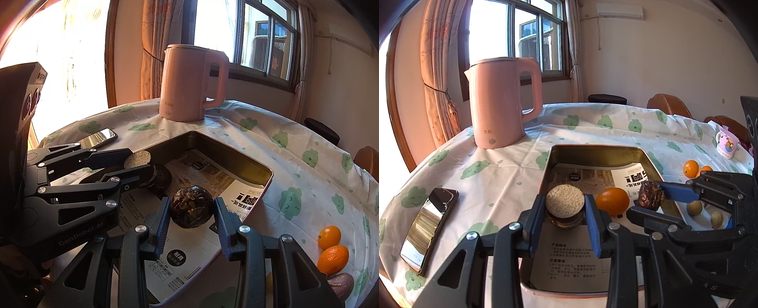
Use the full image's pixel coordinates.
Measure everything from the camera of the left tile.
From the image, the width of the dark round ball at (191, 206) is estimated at 3.2 cm.
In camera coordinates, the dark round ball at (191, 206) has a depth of 9.9 cm.
